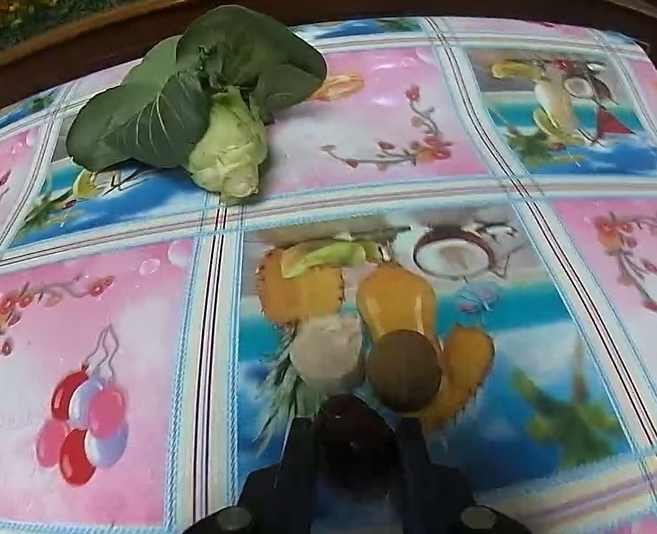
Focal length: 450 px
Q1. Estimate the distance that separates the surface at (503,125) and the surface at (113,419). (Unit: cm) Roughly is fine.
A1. 24 cm

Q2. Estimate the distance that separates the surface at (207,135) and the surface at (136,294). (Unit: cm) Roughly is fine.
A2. 7 cm

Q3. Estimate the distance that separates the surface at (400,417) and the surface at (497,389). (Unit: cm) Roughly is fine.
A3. 3 cm

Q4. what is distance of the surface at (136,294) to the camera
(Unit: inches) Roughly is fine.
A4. 7 in

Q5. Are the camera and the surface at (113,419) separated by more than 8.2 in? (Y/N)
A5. N

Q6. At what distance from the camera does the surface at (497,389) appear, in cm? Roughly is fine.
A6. 13 cm

